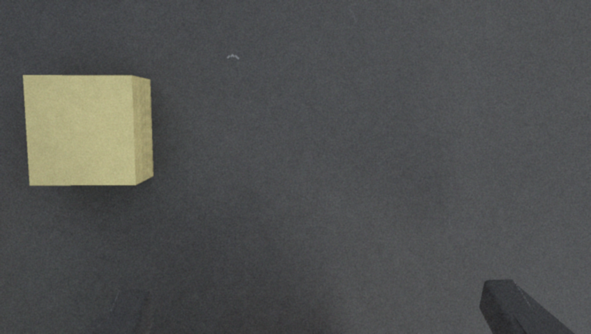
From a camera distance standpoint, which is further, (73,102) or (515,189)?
(515,189)

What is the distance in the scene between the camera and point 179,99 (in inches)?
5.08

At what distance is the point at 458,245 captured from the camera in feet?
0.444

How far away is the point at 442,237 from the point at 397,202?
0.016 meters

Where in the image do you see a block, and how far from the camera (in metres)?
[88, 129], 0.114 metres

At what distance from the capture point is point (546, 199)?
134 mm

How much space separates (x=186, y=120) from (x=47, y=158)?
34 millimetres

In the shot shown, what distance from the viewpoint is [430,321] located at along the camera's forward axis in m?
0.137

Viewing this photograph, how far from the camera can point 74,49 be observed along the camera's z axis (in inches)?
5.00

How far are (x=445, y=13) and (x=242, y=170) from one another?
6.6cm

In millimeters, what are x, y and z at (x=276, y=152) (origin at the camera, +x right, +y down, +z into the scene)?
(-5, -4, 131)

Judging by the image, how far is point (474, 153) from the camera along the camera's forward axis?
0.132m

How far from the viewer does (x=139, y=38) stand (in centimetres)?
12.7

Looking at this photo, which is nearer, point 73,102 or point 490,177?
point 73,102

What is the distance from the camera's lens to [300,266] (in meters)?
0.135

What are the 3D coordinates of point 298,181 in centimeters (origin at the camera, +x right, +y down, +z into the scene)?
(0.1, 0.4, 13.2)

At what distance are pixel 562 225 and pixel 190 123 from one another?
0.337 feet
